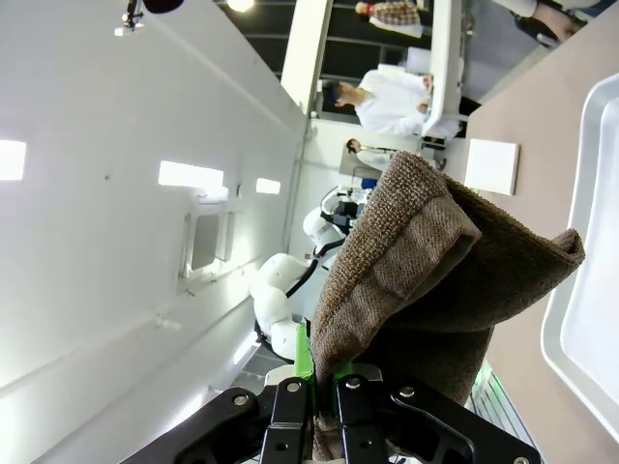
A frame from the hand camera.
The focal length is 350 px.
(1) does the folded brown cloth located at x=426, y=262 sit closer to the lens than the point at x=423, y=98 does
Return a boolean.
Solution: true
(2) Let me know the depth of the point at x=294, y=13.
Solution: Close to 5.04 meters.
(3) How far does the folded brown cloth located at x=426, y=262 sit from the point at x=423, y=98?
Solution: Roughly 2.31 meters in a straight line.
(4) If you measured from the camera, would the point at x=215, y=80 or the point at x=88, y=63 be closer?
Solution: Going with the point at x=88, y=63.
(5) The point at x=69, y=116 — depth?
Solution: About 1.47 meters from the camera.
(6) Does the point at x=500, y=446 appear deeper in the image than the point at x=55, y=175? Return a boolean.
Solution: false
